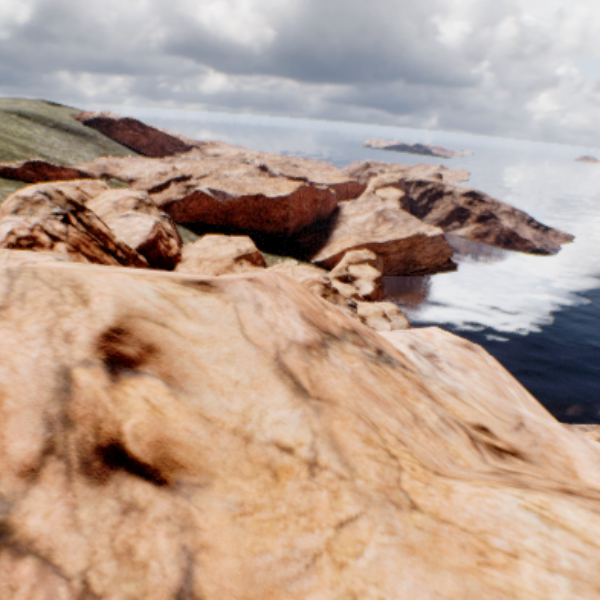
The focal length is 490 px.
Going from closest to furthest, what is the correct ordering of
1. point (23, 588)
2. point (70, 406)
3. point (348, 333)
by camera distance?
1. point (23, 588)
2. point (70, 406)
3. point (348, 333)

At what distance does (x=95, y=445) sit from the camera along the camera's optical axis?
4.41 meters

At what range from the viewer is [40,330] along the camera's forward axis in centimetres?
535

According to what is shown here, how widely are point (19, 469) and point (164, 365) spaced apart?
7.27ft

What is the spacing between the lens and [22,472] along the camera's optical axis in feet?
12.6

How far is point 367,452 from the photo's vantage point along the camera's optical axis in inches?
244

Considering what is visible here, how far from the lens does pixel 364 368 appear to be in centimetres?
863

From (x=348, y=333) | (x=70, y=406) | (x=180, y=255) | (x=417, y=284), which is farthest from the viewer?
(x=417, y=284)

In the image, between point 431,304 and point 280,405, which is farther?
point 431,304

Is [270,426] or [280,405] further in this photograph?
[280,405]

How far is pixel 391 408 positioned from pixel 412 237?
7749 cm

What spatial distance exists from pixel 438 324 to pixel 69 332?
2639 inches

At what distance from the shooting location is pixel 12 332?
16.8ft

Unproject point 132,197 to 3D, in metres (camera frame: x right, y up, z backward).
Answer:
(-20.51, 12.14, -58.66)

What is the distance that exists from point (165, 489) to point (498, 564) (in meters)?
3.49

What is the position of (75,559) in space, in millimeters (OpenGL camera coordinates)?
(-1684, -1953, -3305)

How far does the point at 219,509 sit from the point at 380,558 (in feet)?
5.43

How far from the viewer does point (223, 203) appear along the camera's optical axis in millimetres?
77365

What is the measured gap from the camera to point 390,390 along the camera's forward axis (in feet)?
27.8

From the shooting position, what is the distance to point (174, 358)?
6041 mm

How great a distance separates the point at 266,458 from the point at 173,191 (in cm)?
7594

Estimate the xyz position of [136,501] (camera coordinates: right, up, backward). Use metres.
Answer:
(-1.46, -1.80, -4.05)

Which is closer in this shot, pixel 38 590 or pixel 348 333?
pixel 38 590
